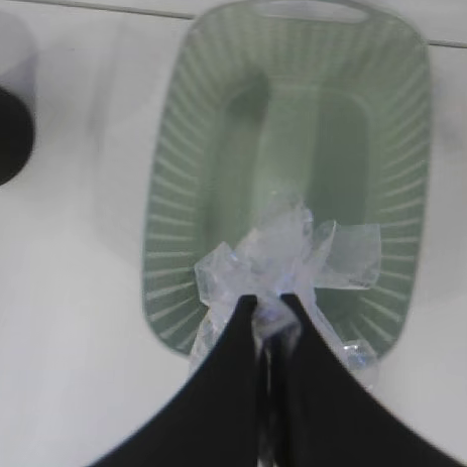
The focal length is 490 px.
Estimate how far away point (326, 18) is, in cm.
38.1
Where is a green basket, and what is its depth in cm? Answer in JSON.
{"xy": [299, 96], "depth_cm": 37.3}
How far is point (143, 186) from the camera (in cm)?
37.5
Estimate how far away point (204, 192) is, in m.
0.368
